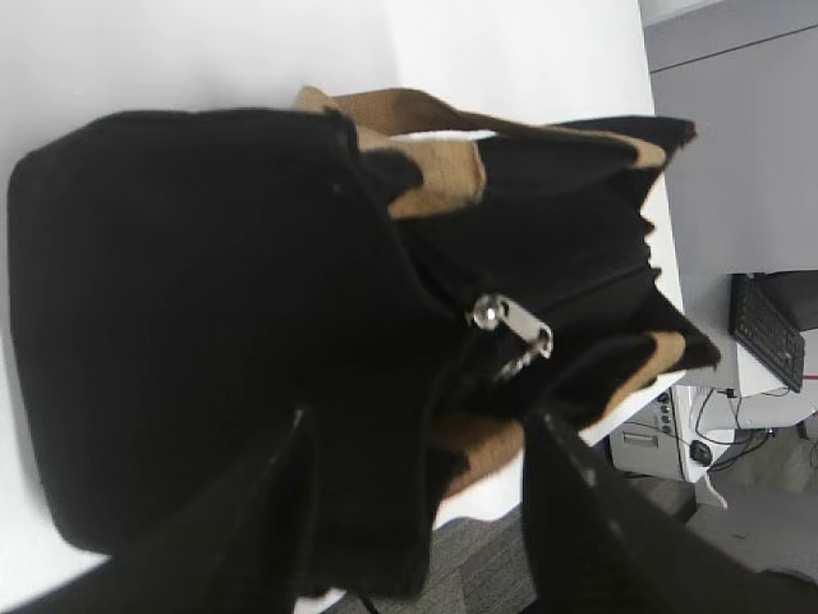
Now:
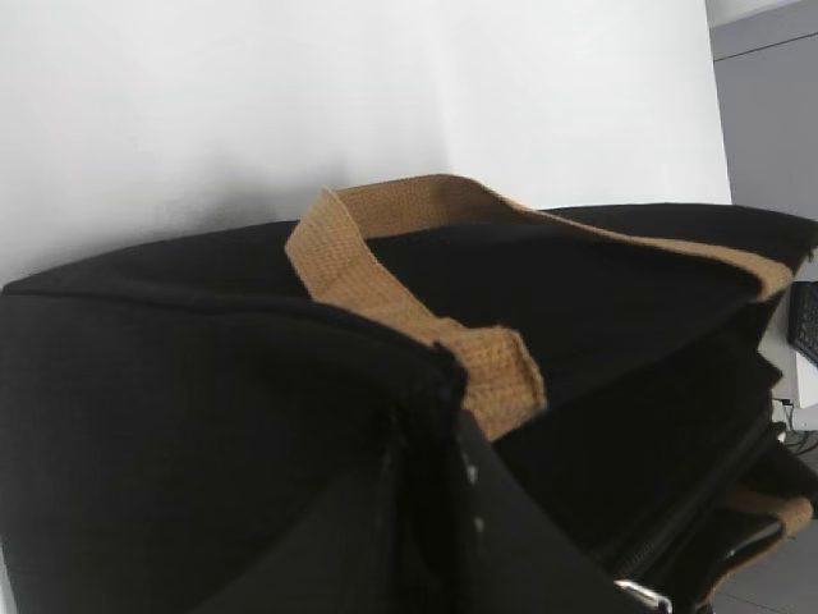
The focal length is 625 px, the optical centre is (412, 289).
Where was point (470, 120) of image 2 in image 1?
[439, 73]
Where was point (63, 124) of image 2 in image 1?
[113, 20]
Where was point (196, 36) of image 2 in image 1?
out of view
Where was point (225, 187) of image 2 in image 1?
[236, 91]
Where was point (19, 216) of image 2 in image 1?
[77, 86]
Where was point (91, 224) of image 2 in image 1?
[131, 102]
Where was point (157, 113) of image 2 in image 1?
[185, 22]
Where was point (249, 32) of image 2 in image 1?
out of view
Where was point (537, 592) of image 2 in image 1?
on the gripper
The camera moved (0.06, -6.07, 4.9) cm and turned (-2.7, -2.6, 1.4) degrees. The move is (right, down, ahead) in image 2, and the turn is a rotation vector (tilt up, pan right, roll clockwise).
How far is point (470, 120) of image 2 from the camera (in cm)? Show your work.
Match in image 1: (439, 73)
Lens distortion: small
Corrected for the turn = (439, 73) rotated by (2.7, 2.6, -1.4) degrees = (462, 38)
Parallax in y = 38 - 120 = -82 px
Pixels from centre = 38 - 289 = -251 px
Depth = (focal length * move down - pixels from centre * move ahead) / parallax = (625 * (-6.07) - (-251) * 4.9) / (-82) = (-3793.75 - (-1229.9)) / (-82) = -2563.85 / (-82) = 31.3 cm
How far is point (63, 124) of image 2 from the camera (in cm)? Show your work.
Match in image 1: (113, 20)
Lens distortion: small
Corrected for the turn = (113, 20) rotated by (2.7, 2.6, -1.4) degrees = (134, -2)
Parallax in y = -2 - 124 = -126 px
Pixels from centre = -2 - 289 = -291 px
Depth = (focal length * move down - pixels from centre * move ahead) / parallax = (625 * (-6.07) - (-291) * 4.9) / (-126) = (-3793.75 - (-1425.9)) / (-126) = -2367.85 / (-126) = 18.8 cm
